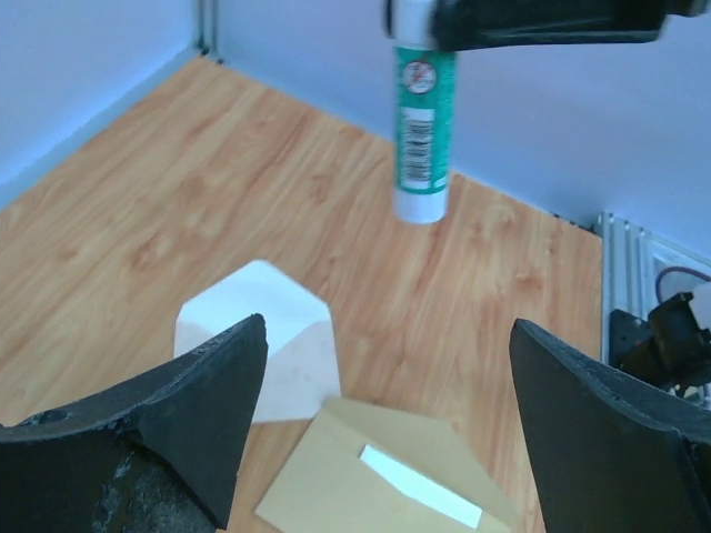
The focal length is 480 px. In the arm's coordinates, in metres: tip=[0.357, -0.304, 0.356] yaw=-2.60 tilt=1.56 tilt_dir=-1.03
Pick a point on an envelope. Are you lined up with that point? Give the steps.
Envelope: pixel (381, 474)
Going straight down, the gripper lands at: (290, 529)
Offset right in the image ≈ 0.080 m
Offset up in the image ≈ 0.052 m
Image right, in the arm's axes = (cos(yaw), sin(yaw)) = (cos(-2.60), sin(-2.60)) = (-0.857, -0.516)
Image up, in the arm's axes = (-sin(yaw), cos(yaw)) = (0.516, -0.857)
Move = offset right × image right + offset up × image up = 0.080 × (-0.857, -0.516) + 0.052 × (0.516, -0.857) = (-0.042, -0.086) m
Target = tip + move = (0.357, -0.304) + (-0.042, -0.086) = (0.315, -0.390) m
Length of the move = √((-0.042)² + (-0.086)²) = 0.096 m
Lined up (within 0.02 m)? 0.096 ≥ 0.02, so no
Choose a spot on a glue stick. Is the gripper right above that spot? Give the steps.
Glue stick: pixel (423, 66)
Going straight down, the gripper lands at: (290, 529)
Offset right in the image ≈ -0.005 m (as if seen from straight overhead; perspective puts the point's pixel right of the landing spot)
Offset up in the image ≈ 0.054 m
Image right, in the arm's axes = (cos(yaw), sin(yaw)) = (cos(-2.60), sin(-2.60)) = (-0.857, -0.516)
Image up, in the arm's axes = (-sin(yaw), cos(yaw)) = (0.516, -0.857)
Move = offset right × image right + offset up × image up = -0.005 × (-0.857, -0.516) + 0.054 × (0.516, -0.857) = (0.032, -0.044) m
Target = tip + move = (0.357, -0.304) + (0.032, -0.044) = (0.389, -0.348) m
Length of the move = √(0.032² + (-0.044)²) = 0.054 m
Lined up (within 0.02 m)? 0.054 ≥ 0.02, so no
